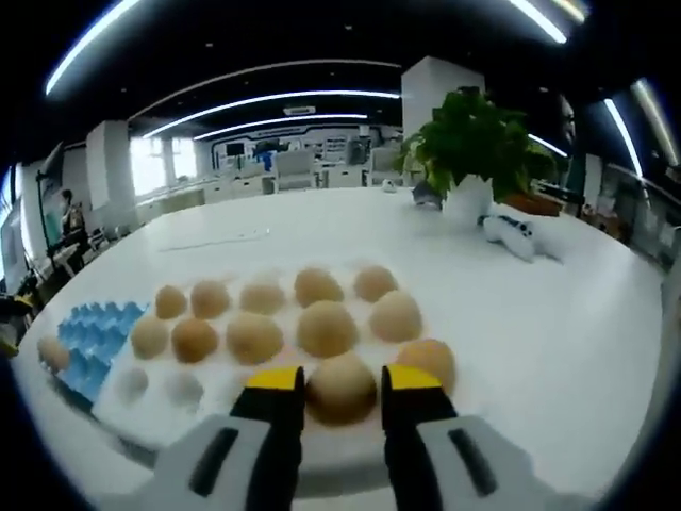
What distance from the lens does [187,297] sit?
19.1 centimetres

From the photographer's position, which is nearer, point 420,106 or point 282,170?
point 282,170

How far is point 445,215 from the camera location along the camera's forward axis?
56.0 centimetres

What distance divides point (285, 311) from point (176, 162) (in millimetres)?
6748

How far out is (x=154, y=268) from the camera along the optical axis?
0.334 metres

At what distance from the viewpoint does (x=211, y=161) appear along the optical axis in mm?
5411

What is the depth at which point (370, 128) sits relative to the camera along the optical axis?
5.759 metres

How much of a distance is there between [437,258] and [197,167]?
703.9 centimetres

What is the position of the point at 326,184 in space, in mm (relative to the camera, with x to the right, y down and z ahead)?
(-214, -973, 2635)

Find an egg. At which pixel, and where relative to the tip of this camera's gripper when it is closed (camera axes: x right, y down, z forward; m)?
[341, 385], offset (-0.013, 0.006, -0.027)

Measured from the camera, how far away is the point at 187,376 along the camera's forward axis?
0.113m

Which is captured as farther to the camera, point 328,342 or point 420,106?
point 420,106

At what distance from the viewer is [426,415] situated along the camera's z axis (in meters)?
0.060

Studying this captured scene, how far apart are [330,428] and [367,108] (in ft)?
23.188

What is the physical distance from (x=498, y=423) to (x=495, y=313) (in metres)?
0.139

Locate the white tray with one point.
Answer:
(160, 414)

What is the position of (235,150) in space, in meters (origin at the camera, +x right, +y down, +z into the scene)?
(-2.770, -2.902, 4.729)

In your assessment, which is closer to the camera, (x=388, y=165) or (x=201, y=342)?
(x=201, y=342)

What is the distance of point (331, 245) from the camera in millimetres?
390
